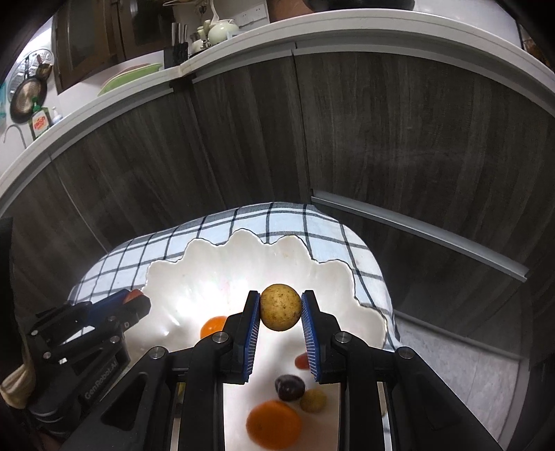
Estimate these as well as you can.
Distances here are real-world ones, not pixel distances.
Compute the norm of the vector from pixel <449, 242> to pixel <238, 275>.
=> 40.6 cm
Compute the norm of the vector from pixel <213, 155> to pixel <134, 317>.
=> 60.6 cm
Compute the norm of the vector from pixel <309, 202> to pixel <135, 206>.
=> 48.9 cm
What distance separates pixel <449, 242> from the camera?
=> 33.7 cm
distance from camera to pixel <134, 317>?
=> 13.0 cm
How much distance separates the camera from pixel <333, 285>?
=> 19.0 cm
